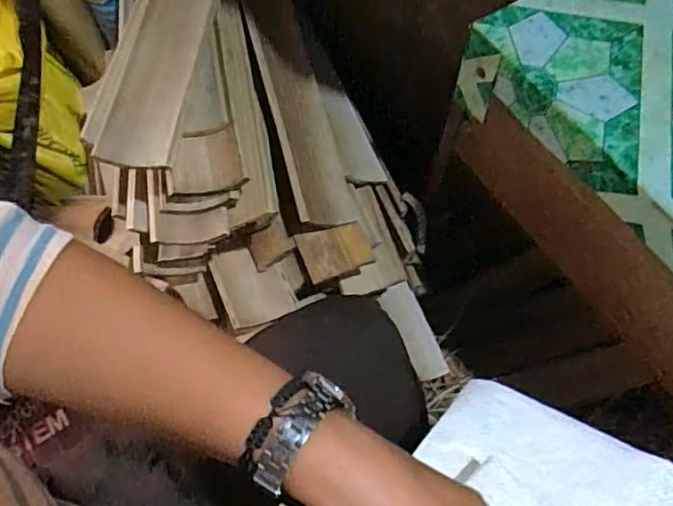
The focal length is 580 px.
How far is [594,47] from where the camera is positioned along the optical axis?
0.44m

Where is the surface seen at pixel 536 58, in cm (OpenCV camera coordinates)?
(15.2, -14.8, 43.8)

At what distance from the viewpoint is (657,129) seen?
16.18 inches

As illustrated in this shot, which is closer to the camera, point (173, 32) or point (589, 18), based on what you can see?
point (589, 18)

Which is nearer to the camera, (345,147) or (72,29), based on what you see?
(345,147)

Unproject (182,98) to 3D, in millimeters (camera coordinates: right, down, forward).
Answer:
(-131, -131, 489)

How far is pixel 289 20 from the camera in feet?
2.09

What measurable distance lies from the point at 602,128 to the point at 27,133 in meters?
0.80

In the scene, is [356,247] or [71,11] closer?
[356,247]

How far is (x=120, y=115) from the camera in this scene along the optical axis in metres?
0.49

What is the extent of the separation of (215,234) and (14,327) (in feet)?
0.85

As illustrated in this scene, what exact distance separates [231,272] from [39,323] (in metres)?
0.35

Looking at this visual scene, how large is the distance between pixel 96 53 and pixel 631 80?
2.429ft

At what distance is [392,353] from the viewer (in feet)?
1.98

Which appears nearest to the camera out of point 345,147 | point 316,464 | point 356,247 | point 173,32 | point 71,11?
point 316,464

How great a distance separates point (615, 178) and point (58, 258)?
362 mm

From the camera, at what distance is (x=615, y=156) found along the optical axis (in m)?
0.40

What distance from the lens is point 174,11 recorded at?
0.52 m

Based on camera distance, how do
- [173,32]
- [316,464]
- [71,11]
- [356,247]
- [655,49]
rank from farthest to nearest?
[71,11] > [356,247] > [173,32] > [655,49] > [316,464]

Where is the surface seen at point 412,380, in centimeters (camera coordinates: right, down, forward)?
(8.1, 13.6, 61.0)

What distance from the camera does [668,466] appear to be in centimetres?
44.4

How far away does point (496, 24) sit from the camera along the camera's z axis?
17.83 inches

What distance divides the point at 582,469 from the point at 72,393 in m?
0.38
